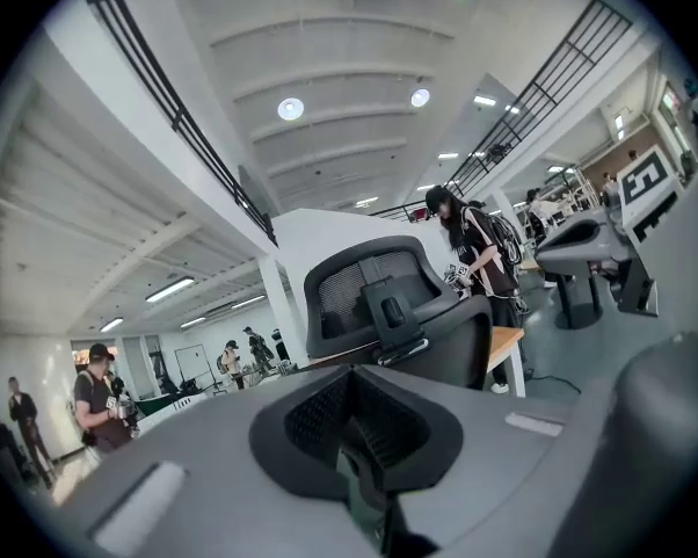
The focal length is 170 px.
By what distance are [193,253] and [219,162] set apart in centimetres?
135.2

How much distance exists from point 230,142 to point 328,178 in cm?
433.2

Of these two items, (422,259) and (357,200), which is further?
(357,200)

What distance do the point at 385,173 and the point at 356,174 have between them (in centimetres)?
145.4

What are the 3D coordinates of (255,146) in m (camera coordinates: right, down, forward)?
(-2.664, -3.771, 3.938)

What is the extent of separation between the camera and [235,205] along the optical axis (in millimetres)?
1821

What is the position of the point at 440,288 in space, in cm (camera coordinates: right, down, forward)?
(18.7, 1.9, 33.5)

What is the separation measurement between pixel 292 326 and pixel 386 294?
2576 mm

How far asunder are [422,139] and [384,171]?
2076mm

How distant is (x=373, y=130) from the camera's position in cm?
478.7

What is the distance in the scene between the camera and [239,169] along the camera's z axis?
10.692 feet

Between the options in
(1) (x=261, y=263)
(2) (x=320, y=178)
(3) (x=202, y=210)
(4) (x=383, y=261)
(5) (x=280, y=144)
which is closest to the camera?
(4) (x=383, y=261)

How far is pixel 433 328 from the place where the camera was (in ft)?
0.896

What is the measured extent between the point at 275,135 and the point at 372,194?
5.542 m

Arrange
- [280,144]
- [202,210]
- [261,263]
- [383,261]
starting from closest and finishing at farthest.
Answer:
1. [383,261]
2. [202,210]
3. [261,263]
4. [280,144]

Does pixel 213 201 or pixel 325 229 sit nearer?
pixel 213 201

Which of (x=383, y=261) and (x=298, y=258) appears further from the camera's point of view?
(x=298, y=258)

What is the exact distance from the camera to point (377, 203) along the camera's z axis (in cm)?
920.1

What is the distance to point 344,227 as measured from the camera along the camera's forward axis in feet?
12.524

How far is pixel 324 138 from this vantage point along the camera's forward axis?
4579mm

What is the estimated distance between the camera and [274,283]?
2724mm

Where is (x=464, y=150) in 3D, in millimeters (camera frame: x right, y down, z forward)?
(4958, -5583, 5692)

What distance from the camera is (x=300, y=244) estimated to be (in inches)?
145.40
